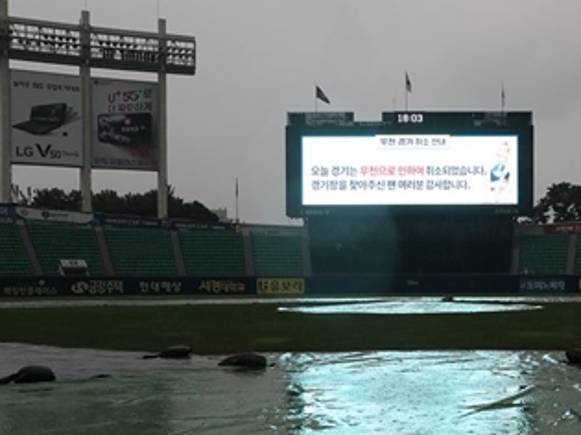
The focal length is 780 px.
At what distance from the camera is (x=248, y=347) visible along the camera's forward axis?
14404 mm

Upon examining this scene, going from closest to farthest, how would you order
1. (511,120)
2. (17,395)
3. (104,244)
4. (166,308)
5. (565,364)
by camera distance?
(17,395) < (565,364) < (166,308) < (511,120) < (104,244)

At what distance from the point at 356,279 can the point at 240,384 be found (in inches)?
1714

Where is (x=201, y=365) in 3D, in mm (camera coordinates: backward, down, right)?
(-11437, 2162, -1269)

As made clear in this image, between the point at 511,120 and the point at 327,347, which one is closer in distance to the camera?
the point at 327,347

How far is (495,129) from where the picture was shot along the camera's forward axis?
160 feet

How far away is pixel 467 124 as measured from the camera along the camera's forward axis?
4918 cm

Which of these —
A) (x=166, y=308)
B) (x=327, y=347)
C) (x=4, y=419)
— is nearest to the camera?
(x=4, y=419)

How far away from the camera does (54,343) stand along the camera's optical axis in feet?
50.9

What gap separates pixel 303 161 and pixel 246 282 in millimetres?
9769

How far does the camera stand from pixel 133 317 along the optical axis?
24.4 meters

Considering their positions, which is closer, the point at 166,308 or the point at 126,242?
the point at 166,308

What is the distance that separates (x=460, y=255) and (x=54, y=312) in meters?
30.8

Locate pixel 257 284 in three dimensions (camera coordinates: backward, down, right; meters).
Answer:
(-54.52, 4.69, -2.21)

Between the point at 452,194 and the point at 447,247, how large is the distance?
4772mm

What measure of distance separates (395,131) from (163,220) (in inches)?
846

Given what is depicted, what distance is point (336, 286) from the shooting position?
53.1m

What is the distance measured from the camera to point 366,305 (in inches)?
1337

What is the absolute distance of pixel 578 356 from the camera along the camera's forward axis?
10626 millimetres

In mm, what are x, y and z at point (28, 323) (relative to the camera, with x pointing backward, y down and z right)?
(-22033, 2918, -6980)

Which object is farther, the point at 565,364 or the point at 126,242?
the point at 126,242

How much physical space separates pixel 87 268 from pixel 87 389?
4856 cm

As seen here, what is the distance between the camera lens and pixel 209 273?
5991 cm
